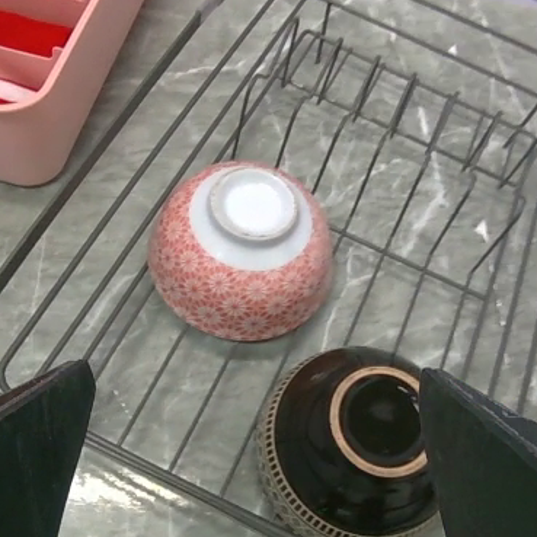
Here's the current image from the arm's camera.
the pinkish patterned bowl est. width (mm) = 106
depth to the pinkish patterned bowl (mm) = 305
